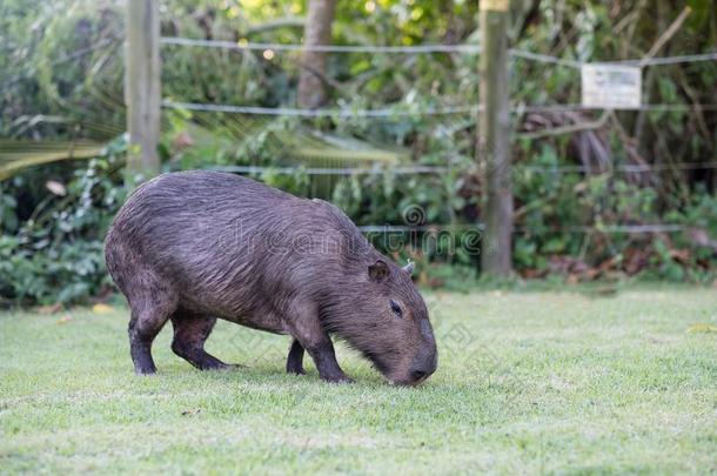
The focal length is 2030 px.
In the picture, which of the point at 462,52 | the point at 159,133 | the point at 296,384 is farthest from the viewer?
the point at 462,52

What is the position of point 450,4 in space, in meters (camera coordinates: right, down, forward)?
(0.98, -2.47, 21.42)

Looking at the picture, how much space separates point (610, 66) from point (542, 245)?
171 centimetres

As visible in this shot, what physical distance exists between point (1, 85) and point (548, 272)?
490 centimetres

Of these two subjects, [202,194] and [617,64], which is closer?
[202,194]

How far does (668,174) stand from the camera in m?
19.0

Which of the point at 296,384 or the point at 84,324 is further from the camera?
the point at 84,324

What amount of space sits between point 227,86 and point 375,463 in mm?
12527

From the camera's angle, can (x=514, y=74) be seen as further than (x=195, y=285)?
Yes

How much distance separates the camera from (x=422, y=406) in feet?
26.0

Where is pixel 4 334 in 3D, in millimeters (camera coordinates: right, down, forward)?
(-2126, 578, 12156)

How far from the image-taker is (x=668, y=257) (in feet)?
54.4

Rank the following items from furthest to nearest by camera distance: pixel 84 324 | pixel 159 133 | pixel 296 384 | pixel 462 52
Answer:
pixel 462 52 > pixel 159 133 > pixel 84 324 > pixel 296 384

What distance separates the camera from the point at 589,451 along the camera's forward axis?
258 inches

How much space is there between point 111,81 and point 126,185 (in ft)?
8.72

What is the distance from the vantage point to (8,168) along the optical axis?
14.6 metres

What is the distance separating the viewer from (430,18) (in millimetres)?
21656

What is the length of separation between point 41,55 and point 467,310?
5.16 m

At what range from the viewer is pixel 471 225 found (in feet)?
56.5

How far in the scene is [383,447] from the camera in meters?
6.66

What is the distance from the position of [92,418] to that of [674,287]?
917 centimetres

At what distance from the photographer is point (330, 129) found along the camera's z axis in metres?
18.3

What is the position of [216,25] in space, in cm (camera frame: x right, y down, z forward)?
(-131, -197, 1878)
